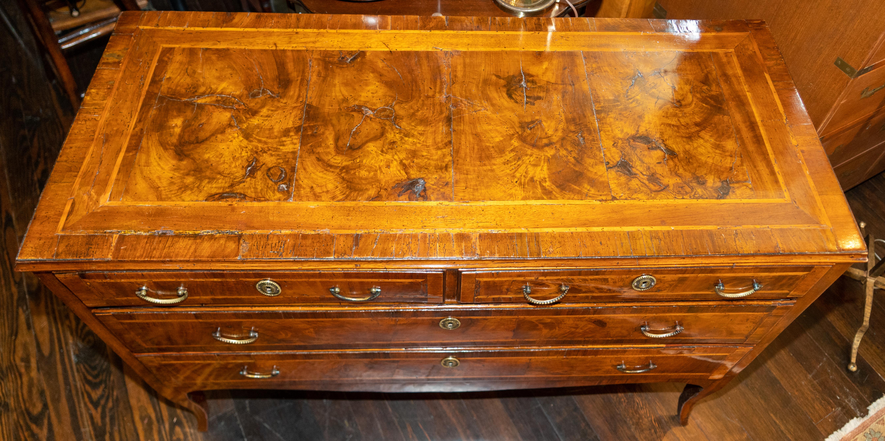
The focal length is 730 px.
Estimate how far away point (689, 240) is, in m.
1.025
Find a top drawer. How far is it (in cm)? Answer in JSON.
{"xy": [251, 287], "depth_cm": 106.4}
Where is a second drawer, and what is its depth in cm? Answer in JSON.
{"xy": [435, 328], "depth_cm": 118.2}
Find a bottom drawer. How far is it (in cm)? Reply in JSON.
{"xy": [444, 368], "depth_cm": 132.3}
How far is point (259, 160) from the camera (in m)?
1.089
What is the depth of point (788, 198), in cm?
106.4
